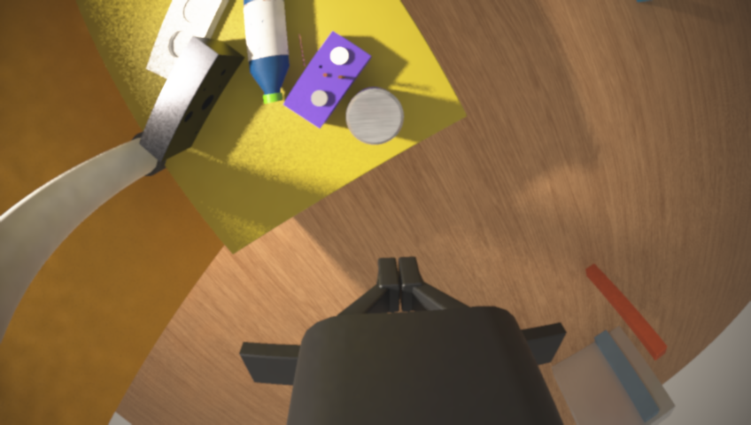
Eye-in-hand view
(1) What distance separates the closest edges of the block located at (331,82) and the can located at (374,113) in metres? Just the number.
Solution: 0.015
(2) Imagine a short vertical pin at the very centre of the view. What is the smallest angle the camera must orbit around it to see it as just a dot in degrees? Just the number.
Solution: 24
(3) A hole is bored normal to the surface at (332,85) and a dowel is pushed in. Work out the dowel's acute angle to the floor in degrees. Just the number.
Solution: 90
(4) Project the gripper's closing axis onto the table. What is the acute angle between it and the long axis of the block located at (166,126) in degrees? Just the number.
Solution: 48
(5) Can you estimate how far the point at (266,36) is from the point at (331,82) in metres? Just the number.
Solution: 0.120
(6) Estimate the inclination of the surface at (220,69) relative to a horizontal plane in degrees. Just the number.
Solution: 89
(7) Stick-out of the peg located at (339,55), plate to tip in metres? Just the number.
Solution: 0.008
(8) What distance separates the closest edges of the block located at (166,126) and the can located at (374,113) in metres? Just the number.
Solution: 0.198
